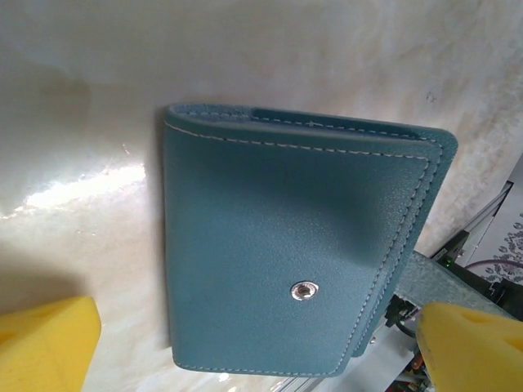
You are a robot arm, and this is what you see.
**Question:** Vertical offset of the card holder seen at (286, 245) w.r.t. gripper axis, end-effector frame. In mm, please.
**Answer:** Up 17 mm

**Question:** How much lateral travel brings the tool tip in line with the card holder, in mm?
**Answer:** Right 8 mm

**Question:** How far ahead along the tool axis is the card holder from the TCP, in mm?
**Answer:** ~12 mm

